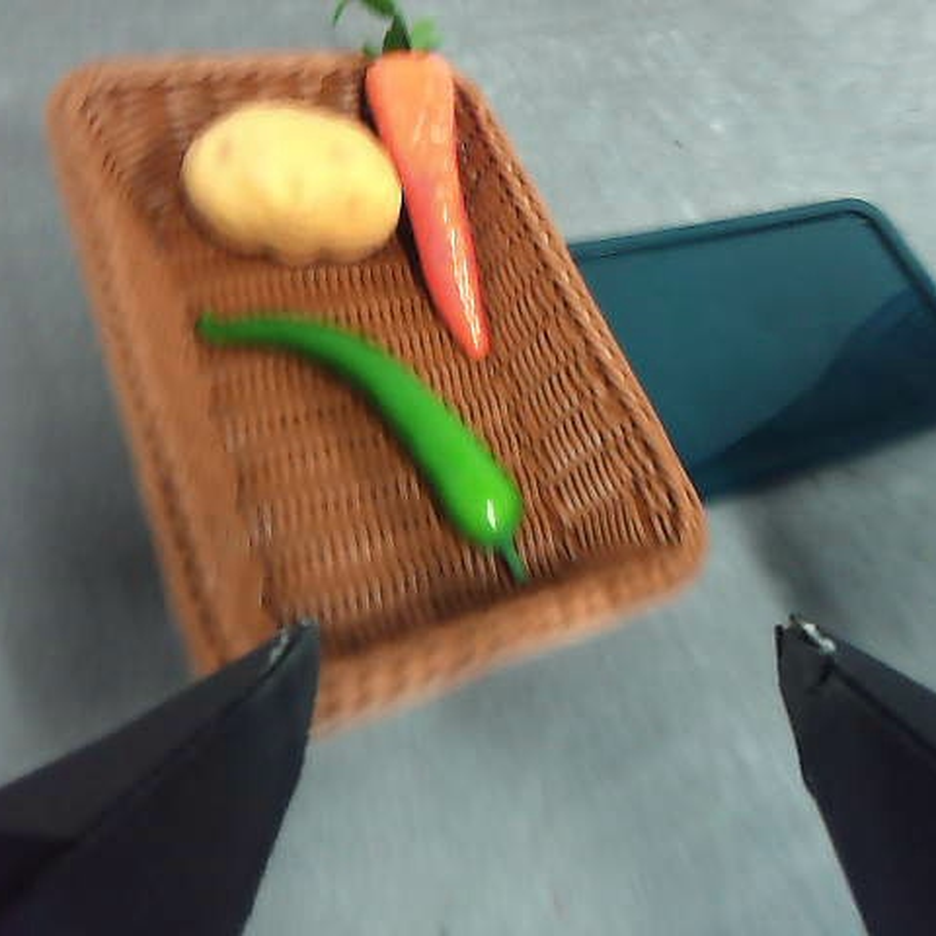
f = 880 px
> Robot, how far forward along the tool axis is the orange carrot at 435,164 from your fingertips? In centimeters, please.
31.8
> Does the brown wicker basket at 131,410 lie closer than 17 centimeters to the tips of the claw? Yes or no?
No
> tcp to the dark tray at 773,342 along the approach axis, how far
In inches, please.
14.8
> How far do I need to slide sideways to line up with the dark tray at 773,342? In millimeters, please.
right: 123
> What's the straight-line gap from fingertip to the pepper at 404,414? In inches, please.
9.7
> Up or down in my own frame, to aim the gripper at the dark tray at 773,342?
down
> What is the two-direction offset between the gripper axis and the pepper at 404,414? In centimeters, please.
left: 6.1 and down: 3.5
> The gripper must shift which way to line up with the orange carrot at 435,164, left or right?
left
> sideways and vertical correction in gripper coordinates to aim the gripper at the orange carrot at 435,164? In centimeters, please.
left: 5.4 and up: 6.0
